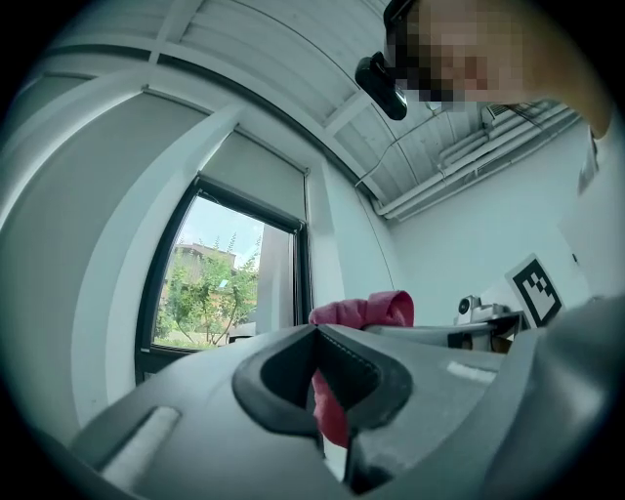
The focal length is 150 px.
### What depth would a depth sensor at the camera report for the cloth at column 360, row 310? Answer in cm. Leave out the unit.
12.3

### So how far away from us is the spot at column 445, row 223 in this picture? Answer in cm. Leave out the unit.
146.7

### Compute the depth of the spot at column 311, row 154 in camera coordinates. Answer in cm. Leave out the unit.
122.5

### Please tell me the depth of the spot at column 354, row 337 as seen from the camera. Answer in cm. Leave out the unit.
8.0

